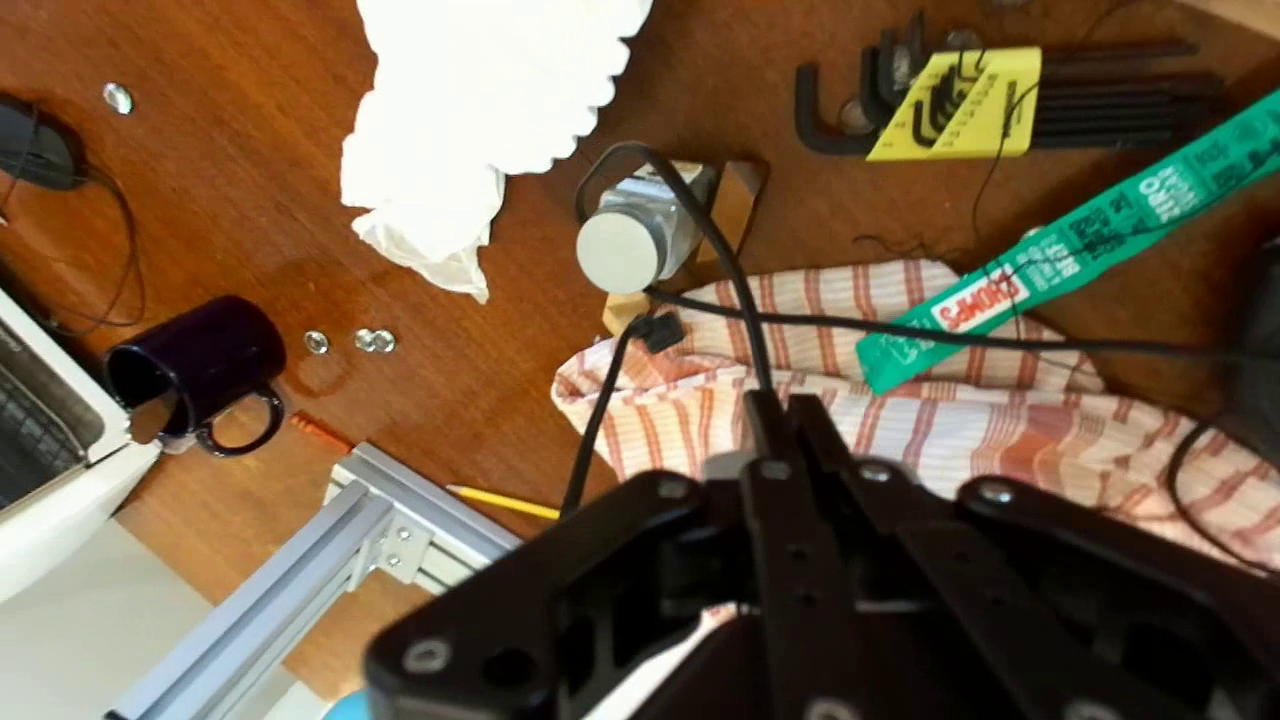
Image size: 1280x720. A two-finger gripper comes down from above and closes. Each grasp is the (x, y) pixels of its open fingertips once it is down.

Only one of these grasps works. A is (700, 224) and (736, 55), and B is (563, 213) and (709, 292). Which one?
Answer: B

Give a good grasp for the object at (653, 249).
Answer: [[647, 304], [689, 164]]

